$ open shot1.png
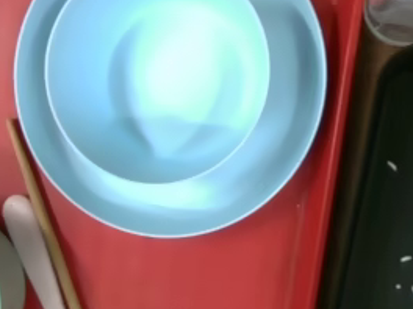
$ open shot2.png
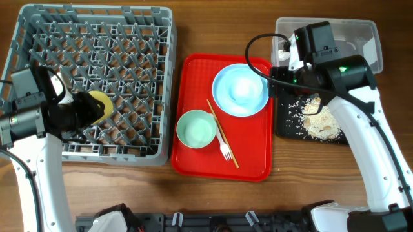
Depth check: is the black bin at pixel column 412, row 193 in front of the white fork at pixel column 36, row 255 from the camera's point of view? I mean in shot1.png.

Yes

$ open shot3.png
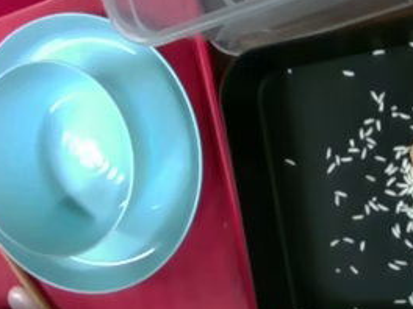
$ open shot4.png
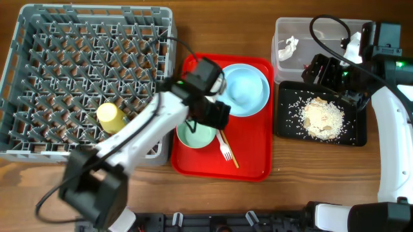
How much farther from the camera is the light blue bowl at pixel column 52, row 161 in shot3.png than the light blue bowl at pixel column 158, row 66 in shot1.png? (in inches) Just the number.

2.2

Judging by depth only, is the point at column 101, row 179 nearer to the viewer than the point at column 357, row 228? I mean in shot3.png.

No

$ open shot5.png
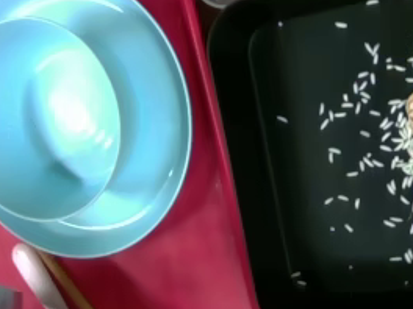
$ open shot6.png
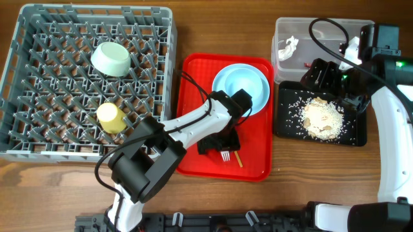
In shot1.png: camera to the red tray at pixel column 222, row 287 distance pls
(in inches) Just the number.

12.3

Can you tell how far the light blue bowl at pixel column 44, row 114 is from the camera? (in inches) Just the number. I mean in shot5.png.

14.0

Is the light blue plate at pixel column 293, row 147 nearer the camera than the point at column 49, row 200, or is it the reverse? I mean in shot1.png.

light blue plate at pixel column 293, row 147

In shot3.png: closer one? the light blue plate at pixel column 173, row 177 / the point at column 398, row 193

point at column 398, row 193

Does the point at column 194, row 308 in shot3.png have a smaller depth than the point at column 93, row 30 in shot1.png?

No

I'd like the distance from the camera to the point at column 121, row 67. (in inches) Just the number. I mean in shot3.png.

12.5

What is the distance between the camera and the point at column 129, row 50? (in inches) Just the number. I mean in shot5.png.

11.6

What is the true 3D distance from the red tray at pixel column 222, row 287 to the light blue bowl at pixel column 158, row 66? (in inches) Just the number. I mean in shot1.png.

5.6

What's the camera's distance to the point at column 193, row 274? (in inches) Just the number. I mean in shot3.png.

13.4

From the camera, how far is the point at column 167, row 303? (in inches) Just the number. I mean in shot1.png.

12.6

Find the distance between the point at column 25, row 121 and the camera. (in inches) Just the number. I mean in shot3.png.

14.0

